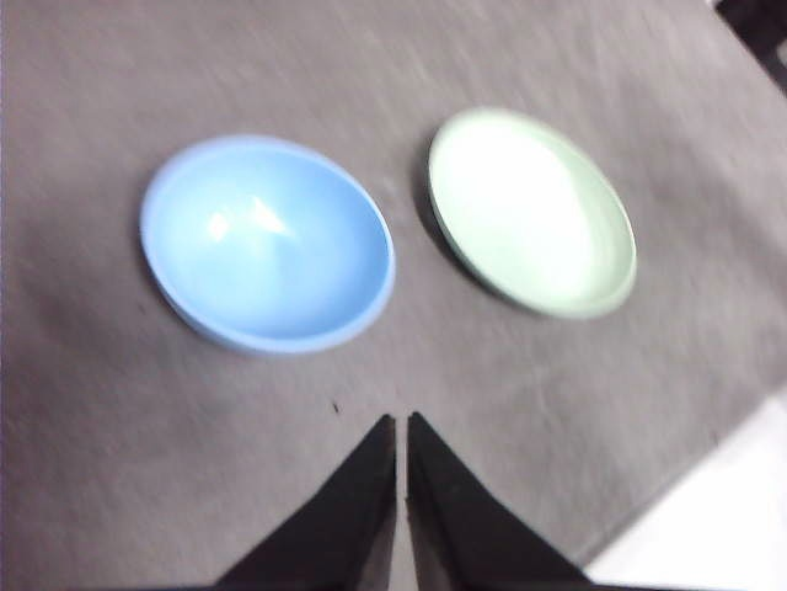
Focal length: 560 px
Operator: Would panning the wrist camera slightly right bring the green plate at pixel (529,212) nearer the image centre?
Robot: yes
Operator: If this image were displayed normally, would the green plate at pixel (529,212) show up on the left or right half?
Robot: right
